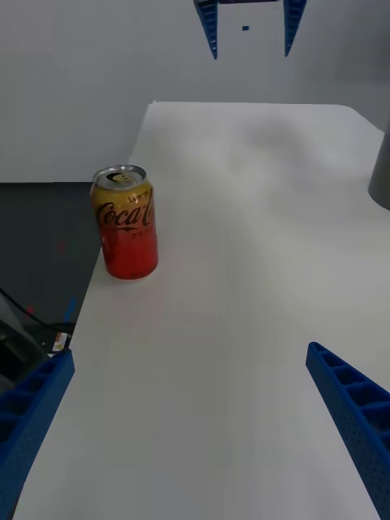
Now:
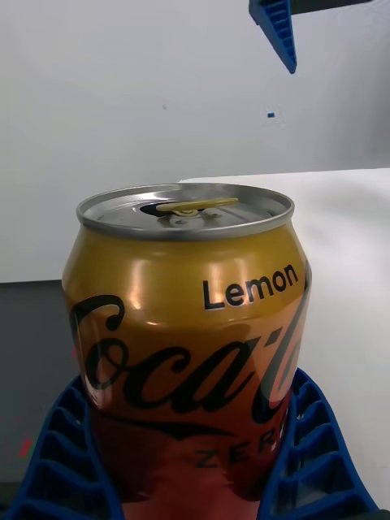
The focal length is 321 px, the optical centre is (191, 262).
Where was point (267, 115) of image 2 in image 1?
[243, 29]
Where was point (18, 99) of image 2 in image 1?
out of view
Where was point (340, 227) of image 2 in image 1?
[254, 156]
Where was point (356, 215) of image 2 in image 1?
[270, 148]
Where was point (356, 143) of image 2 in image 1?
[323, 65]
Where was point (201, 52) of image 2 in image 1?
out of view
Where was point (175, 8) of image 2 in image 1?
out of view
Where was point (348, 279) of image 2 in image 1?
[239, 191]
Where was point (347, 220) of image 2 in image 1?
[261, 152]
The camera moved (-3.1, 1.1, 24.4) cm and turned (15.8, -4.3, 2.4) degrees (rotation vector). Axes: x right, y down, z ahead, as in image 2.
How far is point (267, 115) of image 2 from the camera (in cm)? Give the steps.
Same point in image 1: (243, 29)
Lens distortion: too large to triangulate
Depth ≈ 149.4 cm
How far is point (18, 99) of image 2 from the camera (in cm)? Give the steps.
Same point in image 1: out of view, so can't triangulate
Depth ≈ 147.1 cm
